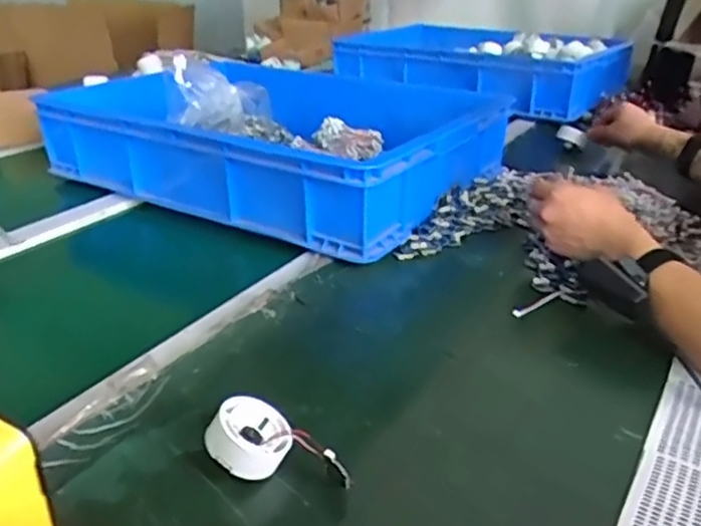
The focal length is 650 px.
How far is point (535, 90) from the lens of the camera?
125.9 cm

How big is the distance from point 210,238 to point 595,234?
46.7cm

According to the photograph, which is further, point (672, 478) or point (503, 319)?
point (503, 319)

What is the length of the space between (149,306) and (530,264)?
55.0 cm

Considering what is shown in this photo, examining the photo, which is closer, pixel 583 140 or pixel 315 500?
pixel 315 500

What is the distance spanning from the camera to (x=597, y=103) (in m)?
1.24

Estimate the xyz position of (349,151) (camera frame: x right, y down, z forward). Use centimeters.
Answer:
(-0.1, -17.2, 99.7)

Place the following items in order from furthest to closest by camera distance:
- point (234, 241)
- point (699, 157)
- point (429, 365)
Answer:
point (699, 157), point (234, 241), point (429, 365)

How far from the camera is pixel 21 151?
1066 mm

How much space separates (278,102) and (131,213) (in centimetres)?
39.0

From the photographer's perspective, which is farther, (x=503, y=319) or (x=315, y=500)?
(x=503, y=319)

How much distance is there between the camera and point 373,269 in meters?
0.72

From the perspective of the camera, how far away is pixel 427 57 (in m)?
1.37

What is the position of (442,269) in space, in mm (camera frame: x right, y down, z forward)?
(102, 7, 724)

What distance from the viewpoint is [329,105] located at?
113.4 cm

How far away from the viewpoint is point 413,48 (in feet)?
4.58

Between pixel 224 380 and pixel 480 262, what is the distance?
34.1 cm

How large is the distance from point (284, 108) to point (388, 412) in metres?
0.78

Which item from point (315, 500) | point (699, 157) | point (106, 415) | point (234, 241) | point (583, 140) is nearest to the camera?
point (315, 500)

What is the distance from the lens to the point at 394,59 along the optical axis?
1414 mm

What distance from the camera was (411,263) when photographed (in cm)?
74.2

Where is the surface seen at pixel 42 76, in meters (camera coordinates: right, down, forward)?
(-1.194, -0.723, 2.523)

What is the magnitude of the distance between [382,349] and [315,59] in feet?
4.31
